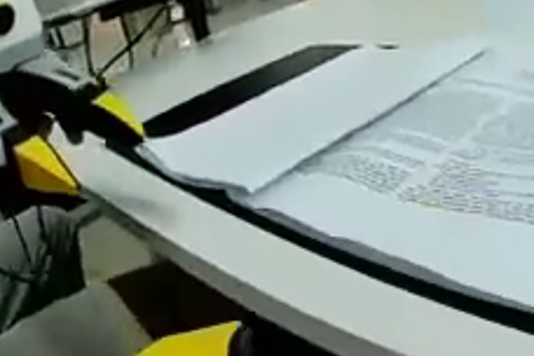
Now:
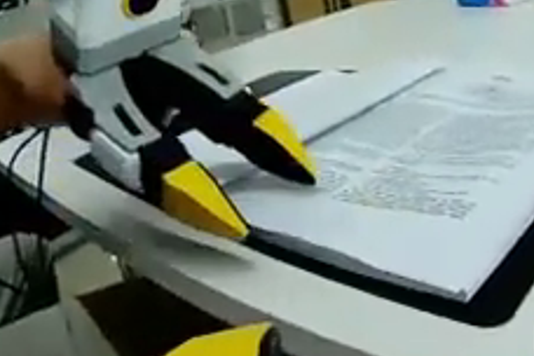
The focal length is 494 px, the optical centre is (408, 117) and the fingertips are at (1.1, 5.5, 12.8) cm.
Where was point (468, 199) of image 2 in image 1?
out of view
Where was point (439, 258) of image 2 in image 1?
[524, 271]
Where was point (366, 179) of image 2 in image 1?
[430, 175]
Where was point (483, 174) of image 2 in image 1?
out of view
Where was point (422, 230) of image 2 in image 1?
[501, 238]
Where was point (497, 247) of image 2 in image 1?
out of view
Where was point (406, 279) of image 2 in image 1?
[488, 294]
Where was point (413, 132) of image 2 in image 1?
[470, 123]
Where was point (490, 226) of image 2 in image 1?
out of view
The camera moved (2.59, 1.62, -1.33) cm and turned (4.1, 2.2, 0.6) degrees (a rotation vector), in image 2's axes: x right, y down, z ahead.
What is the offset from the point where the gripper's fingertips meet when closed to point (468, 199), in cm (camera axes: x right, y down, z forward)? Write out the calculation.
In image 1: out of view, so can't triangulate
Estimated depth ≈ 23.9 cm
Right of the camera = (x − centre x) × depth / focal length = (468 − 408) × 23.9 / 494 = 2.9 cm
Down from the camera = (y − centre y) × depth / focal length = (199 − 117) × 23.9 / 494 = 4.0 cm
From the fingertips = (right, down, depth) − fingertips = (2.9, 4.0, 23.9) − (1.1, 5.5, 12.8) = (1.8, -1.5, 11.1) cm
Is that point where the fingertips would close? no
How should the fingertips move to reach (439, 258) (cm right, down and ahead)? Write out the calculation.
In image 1: (524, 271)
Lens distortion: small
Corrected for the turn = (524, 271) rotated by (-4.1, -2.2, -0.6) degrees = (509, 308)
Shift in x = 509 − 439 = 70 px
Pixels from centre = 509 − 408 = 101 px
Depth = (focal length × move right − pixels from centre × move ahead) / shift = (494 × 2.59 − 101 × (-1.33)) / 70 = (1279.46 − (-134.33)) / 70 = 1413.79 / 70 = 20.2 cm
Right of the camera ≈ 1.3 cm
Down from the camera ≈ 5.9 cm
From the fingertips = (right, down, depth) − fingertips = (1.3, 5.9, 20.2) − (1.1, 5.5, 12.8) = (0.2, 0.4, 7.4) cm
Is that point where the fingertips would close? no
